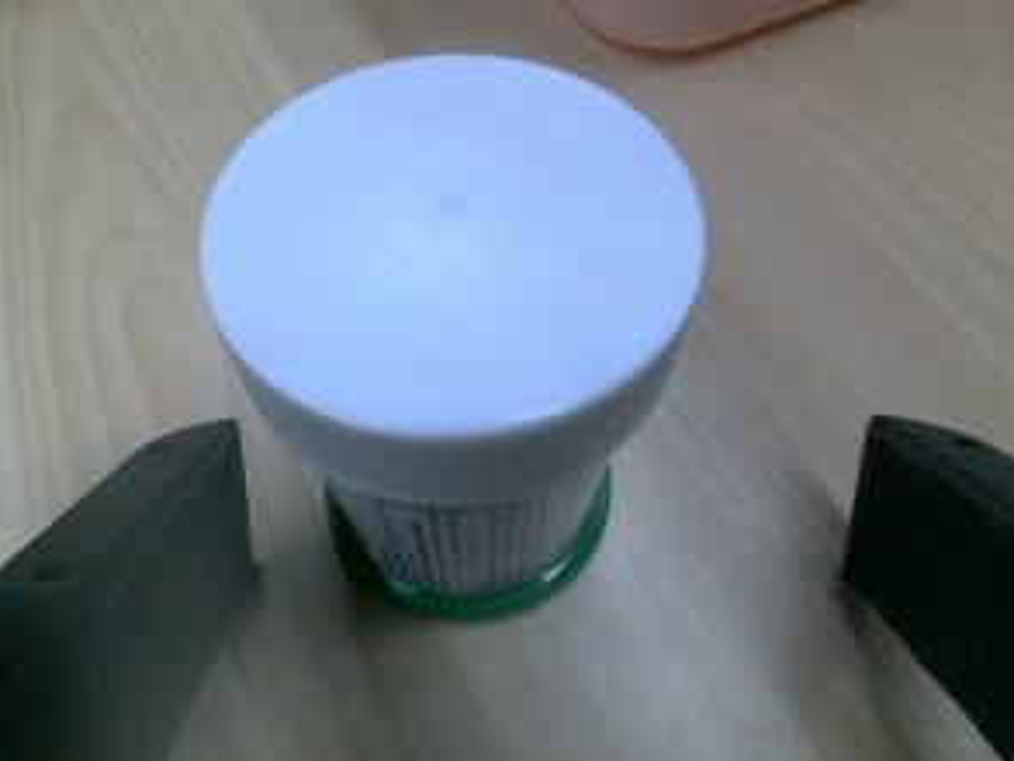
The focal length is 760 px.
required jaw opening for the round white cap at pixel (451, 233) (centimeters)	4.0
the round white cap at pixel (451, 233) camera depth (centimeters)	6.0
